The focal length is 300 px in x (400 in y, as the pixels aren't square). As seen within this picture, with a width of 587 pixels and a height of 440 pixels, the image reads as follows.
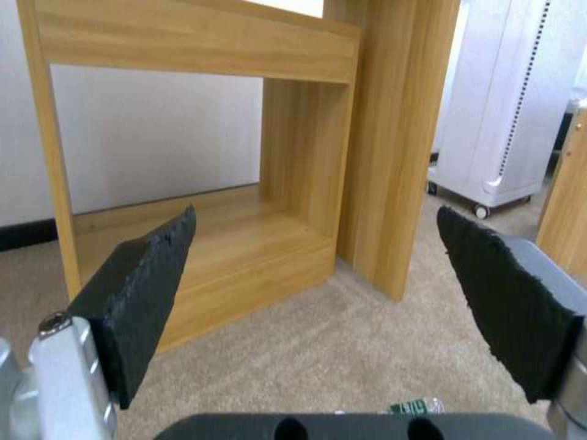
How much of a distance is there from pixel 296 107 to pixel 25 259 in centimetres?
76.6

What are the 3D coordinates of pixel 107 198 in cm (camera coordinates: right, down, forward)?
(-55.6, -4.6, 88.4)

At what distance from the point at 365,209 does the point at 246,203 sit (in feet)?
1.183

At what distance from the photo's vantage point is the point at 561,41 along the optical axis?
111.4cm

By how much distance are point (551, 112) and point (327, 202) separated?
3.924 ft

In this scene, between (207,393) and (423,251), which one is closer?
(207,393)

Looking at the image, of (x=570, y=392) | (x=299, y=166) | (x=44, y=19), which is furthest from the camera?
(x=299, y=166)

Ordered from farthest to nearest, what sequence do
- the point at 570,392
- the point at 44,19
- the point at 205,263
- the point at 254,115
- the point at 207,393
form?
the point at 254,115
the point at 205,263
the point at 207,393
the point at 44,19
the point at 570,392

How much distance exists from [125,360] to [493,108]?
4.676 ft

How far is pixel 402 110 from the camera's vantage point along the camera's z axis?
0.665 m

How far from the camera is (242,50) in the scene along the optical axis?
0.508m

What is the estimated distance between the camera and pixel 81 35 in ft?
1.237

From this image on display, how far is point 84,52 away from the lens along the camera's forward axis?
1.262 feet

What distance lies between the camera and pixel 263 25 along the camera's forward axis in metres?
0.516

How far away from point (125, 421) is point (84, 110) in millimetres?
644

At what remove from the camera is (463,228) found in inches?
4.29

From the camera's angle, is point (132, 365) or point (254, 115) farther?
point (254, 115)

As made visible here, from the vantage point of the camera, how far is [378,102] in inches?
27.93

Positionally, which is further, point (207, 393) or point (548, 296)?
point (207, 393)

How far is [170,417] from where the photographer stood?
1.554 ft

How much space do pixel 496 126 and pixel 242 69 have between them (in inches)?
43.84

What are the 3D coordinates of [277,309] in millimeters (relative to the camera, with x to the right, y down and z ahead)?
(-37, 159, 696)

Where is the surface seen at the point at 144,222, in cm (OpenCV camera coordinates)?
(-38.2, 0.6, 76.1)
